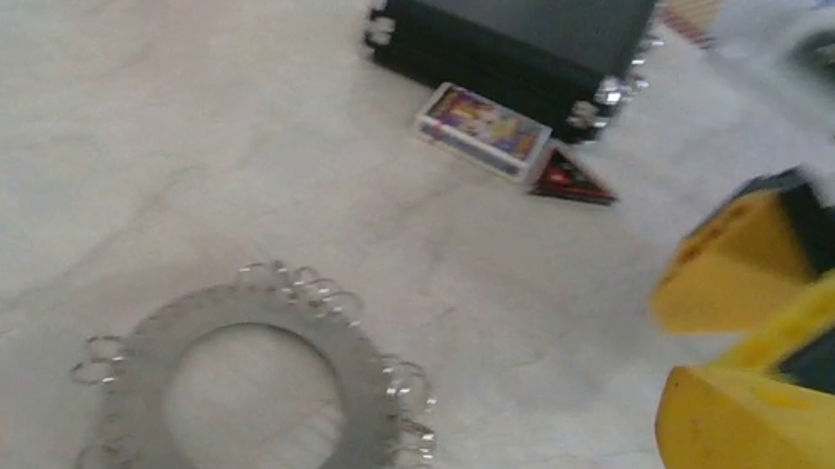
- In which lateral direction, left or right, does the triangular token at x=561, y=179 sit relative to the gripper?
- Right.
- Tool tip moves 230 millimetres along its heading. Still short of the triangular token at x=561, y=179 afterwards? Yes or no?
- Yes.
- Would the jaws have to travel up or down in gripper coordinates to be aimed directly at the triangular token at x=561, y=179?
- Down.
